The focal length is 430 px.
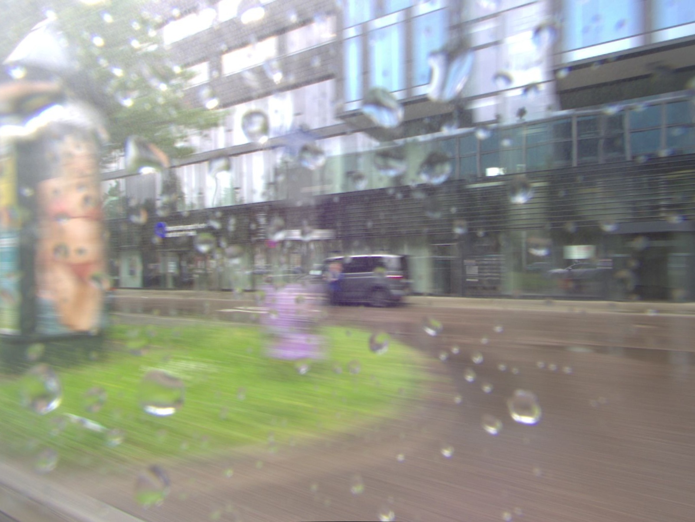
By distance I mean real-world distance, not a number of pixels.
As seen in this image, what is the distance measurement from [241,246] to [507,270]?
15.5m

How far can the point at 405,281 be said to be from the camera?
52.1ft

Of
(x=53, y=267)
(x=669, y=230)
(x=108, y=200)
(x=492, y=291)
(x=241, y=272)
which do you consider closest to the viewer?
(x=53, y=267)

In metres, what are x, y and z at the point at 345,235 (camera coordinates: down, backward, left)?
(-1.27, -21.92, 0.07)

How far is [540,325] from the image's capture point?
35.6 ft

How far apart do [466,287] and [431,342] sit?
10.6 metres

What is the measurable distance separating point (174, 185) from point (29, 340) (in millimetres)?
24289

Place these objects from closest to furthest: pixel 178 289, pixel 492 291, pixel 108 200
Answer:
1. pixel 108 200
2. pixel 492 291
3. pixel 178 289

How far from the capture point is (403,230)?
19.9 meters

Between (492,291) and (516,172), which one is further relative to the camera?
(516,172)

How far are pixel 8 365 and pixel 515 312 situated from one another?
1251 centimetres

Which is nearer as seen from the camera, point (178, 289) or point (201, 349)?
point (201, 349)

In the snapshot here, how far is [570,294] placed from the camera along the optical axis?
16.8 metres

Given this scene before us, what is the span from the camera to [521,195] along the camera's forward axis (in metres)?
19.9

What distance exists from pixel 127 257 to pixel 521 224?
2760cm

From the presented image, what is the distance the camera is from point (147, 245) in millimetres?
30329

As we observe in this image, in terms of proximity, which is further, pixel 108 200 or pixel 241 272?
pixel 241 272

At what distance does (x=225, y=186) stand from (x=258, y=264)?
5419 millimetres

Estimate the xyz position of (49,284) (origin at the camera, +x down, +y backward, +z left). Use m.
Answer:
(0.34, -6.40, 4.47)

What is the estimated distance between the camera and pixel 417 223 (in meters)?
20.5

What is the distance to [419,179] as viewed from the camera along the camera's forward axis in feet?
66.4

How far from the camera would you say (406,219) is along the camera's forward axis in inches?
817

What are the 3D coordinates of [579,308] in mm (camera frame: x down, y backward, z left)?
(1524, -14253, -7783)
